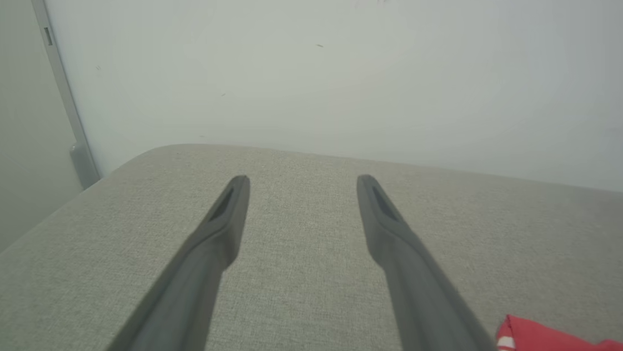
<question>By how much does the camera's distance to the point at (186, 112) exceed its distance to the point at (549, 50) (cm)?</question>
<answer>17.4 centimetres.</answer>
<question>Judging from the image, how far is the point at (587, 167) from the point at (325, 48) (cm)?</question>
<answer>65.5 centimetres.</answer>
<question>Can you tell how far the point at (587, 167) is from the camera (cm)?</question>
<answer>59.9 centimetres.</answer>
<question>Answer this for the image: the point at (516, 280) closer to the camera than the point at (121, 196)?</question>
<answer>Yes.</answer>
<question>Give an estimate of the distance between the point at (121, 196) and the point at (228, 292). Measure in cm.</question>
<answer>22.3 centimetres.</answer>
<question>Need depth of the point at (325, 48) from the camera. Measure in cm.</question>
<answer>54.6 centimetres.</answer>
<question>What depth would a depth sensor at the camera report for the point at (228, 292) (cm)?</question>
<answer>23.2 centimetres.</answer>
